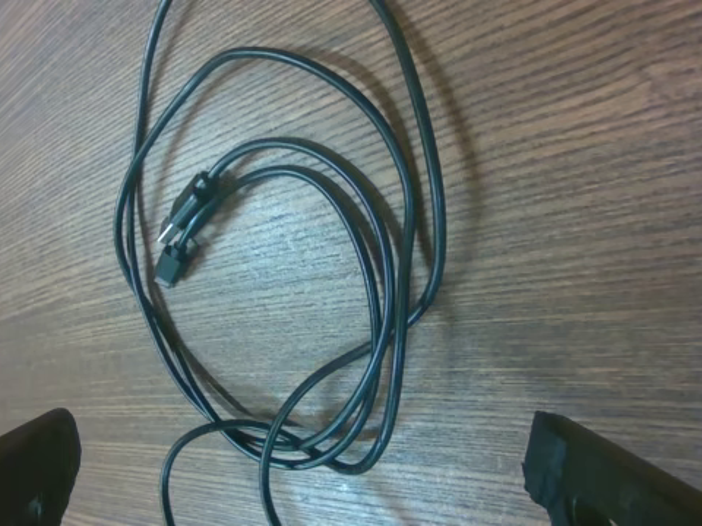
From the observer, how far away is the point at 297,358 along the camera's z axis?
171mm

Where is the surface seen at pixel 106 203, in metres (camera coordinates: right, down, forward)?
(-0.113, -0.027, 0.209)

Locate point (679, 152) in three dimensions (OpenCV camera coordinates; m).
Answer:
(0.073, -0.025, 0.111)

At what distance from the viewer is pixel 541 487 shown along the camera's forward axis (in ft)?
0.311

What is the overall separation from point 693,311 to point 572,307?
0.081 ft

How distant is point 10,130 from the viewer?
0.238 metres

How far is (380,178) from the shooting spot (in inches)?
5.71

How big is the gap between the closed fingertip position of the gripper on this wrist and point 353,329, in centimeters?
6.5

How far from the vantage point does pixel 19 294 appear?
261 millimetres

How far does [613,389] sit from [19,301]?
0.295 metres

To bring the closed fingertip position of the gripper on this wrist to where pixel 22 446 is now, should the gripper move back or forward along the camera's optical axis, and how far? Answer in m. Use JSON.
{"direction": "back", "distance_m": 0.023}

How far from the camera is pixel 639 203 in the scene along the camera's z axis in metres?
0.116

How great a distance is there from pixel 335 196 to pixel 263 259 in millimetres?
38

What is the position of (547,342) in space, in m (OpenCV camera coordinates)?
(0.052, 0.021, 0.130)

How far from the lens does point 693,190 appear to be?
4.37 inches

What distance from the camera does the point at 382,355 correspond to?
0.146 m

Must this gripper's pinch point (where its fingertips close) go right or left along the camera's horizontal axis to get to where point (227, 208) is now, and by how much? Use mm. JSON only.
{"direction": "left", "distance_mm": 38}

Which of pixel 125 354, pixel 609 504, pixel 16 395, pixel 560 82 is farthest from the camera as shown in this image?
pixel 16 395

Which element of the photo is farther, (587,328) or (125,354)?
(125,354)

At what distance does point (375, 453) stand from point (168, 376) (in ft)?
0.347

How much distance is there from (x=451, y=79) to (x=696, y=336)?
0.086 meters

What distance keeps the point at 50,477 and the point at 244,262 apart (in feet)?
0.343

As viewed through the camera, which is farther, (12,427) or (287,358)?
(12,427)

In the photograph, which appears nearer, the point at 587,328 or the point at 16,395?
the point at 587,328

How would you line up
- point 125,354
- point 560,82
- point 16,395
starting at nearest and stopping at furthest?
point 560,82 → point 125,354 → point 16,395

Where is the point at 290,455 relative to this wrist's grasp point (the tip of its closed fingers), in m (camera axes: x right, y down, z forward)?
(-0.015, 0.039, 0.085)

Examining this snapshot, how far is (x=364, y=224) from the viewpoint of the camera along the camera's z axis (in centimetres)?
15.0
